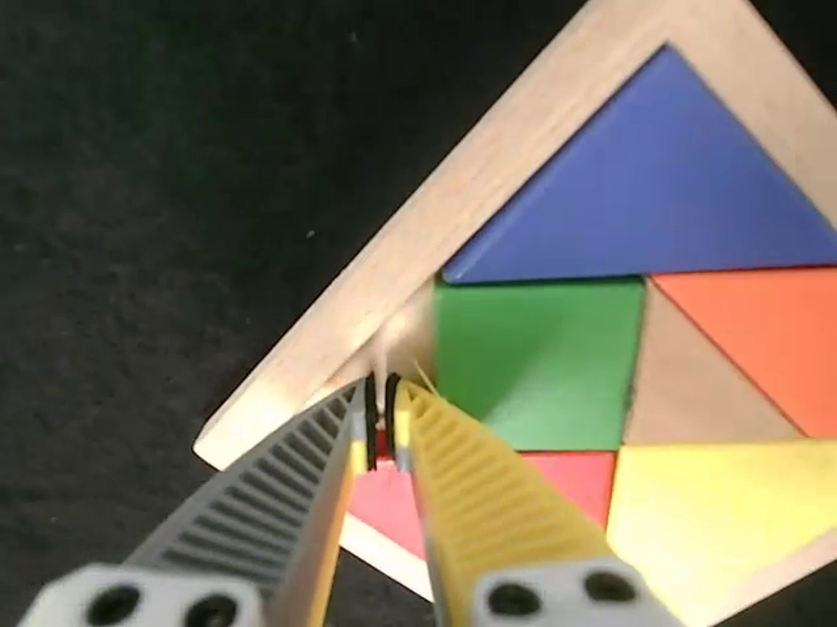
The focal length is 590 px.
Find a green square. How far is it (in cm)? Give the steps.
Pixel: (536, 359)
Endpoints: (436, 364), (634, 364)
Span in the image = 634 - 436 = 198 px
Actual span ≈ 4.1 cm
Depth = focal length × actual span / span in the image = 590 × 4.1 / 198 = 12.2 cm
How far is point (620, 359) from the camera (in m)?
0.124
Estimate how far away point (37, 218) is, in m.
0.119
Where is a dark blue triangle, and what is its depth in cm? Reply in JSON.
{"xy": [654, 183], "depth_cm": 10.6}
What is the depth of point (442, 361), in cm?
12.6
